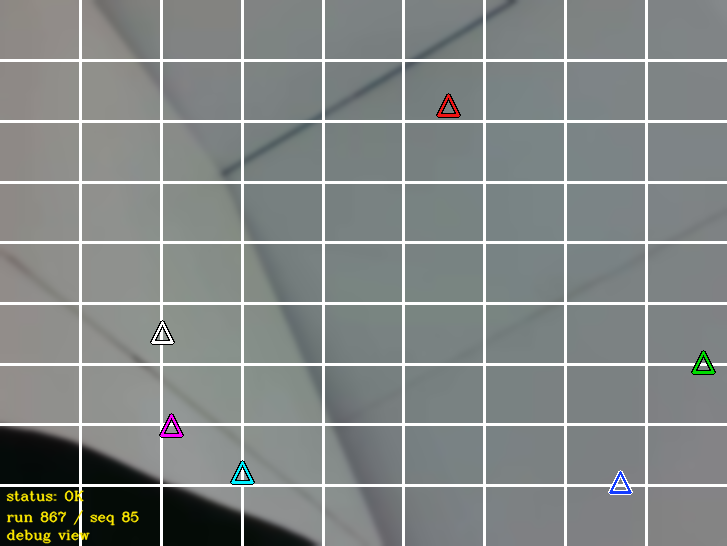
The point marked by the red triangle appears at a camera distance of 109.8 centimeters.
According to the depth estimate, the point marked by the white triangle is 56.7 centimeters from the camera.
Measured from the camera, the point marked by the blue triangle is 85.6 centimeters away.
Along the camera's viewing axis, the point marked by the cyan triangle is 57.4 centimeters out.
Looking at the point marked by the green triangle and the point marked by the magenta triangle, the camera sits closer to the point marked by the magenta triangle.
